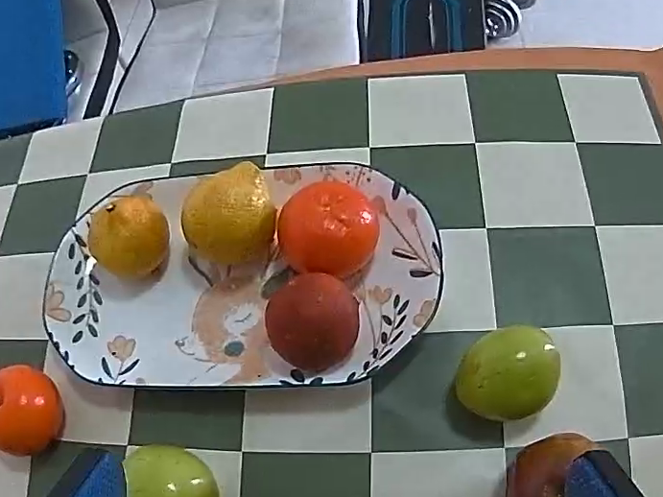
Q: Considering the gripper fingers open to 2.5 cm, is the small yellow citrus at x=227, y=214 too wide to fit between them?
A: yes
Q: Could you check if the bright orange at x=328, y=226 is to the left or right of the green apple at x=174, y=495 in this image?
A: right
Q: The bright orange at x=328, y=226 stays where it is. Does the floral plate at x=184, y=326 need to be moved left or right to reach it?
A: right
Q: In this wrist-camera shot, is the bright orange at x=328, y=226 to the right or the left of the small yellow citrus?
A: right
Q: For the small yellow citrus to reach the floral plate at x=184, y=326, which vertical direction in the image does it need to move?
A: down
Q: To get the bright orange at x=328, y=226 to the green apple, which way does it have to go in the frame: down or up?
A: down
